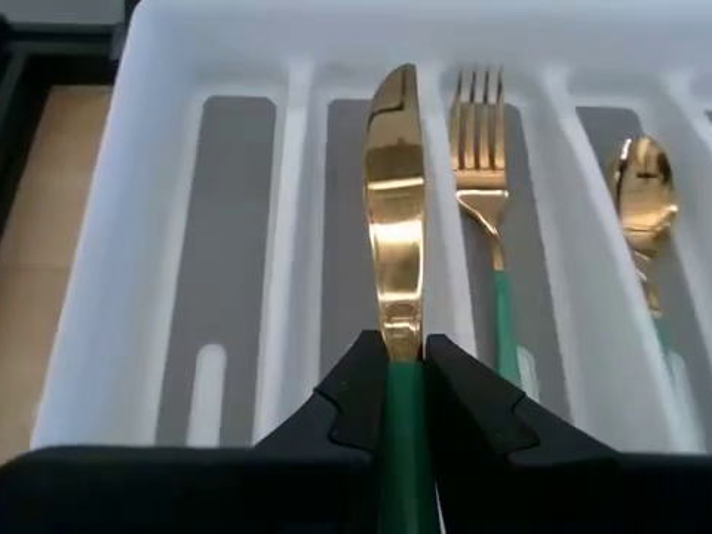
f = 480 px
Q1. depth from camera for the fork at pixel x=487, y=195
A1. roughly 0.205 m

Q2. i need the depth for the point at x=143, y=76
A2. roughly 0.182 m

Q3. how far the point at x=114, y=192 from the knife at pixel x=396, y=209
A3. roughly 0.106 m

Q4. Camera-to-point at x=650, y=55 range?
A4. roughly 0.217 m

